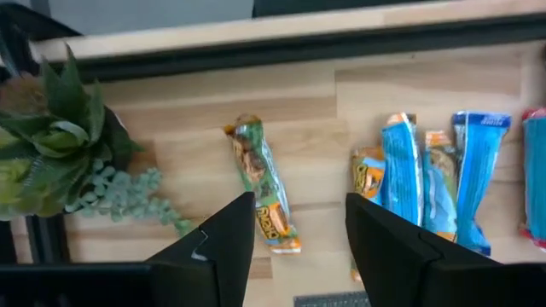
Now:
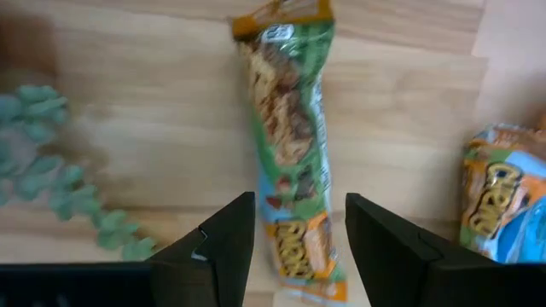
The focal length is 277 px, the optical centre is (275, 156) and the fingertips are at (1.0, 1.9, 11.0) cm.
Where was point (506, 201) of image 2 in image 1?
[363, 182]
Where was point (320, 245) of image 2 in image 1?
[278, 218]
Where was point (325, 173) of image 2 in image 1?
[277, 184]
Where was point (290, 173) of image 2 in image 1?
[257, 186]
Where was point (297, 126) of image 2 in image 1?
[256, 165]
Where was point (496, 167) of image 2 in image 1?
[359, 166]
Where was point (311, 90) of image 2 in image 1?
[261, 148]
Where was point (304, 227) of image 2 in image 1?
[268, 209]
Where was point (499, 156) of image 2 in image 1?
[360, 161]
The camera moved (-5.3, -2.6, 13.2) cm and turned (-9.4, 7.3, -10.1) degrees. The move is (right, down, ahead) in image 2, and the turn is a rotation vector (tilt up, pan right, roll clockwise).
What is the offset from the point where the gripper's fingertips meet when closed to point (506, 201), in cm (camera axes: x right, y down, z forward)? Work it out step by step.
Same point in image 1: (363, 182)
Lens distortion: small
With the camera's turn undone = (363, 182) rotated by (9.4, -7.3, 10.1) degrees = (323, 148)
Parallax in x = 323 - 506 = -183 px
Pixels from centre = 323 - 275 = 48 px
Depth = (focal length * move right - pixels from centre * move ahead) / parallax = (277 * (-5.3) - 48 * 13.2) / (-183) = (-1468.1 - 633.6) / (-183) = -2101.7 / (-183) = 11.5 cm
Right of the camera = (x - centre x) * depth / focal length = (506 - 275) * 11.5 / 277 = 9.6 cm
Down from the camera = (y - centre y) * depth / focal length = (201 - 156) * 11.5 / 277 = 1.9 cm
From the fingertips = (right, down, depth) - fingertips = (9.6, 1.9, 11.5) - (1.0, 1.9, 11.0) = (8.6, 0.0, 0.5) cm
Is that point where the fingertips would close? no
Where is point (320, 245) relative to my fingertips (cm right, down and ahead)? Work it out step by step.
Same point in image 1: (278, 218)
Lens distortion: small
With the camera's turn undone = (278, 218) rotated by (9.4, -7.3, 10.1) degrees = (236, 169)
Parallax in x = 236 - 320 = -84 px
Pixels from centre = 236 - 275 = -39 px
Depth = (focal length * move right - pixels from centre * move ahead) / parallax = (277 * (-5.3) - (-39) * 13.2) / (-84) = (-1468.1 - (-514.8)) / (-84) = -953.3 / (-84) = 11.3 cm
Right of the camera = (x - centre x) * depth / focal length = (320 - 275) * 11.3 / 277 = 1.8 cm
Down from the camera = (y - centre y) * depth / focal length = (245 - 156) * 11.3 / 277 = 3.6 cm
From the fingertips = (right, down, depth) - fingertips = (1.8, 3.6, 11.3) - (1.0, 1.9, 11.0) = (0.8, 1.7, 0.3) cm
Is that point where the fingertips would close? no
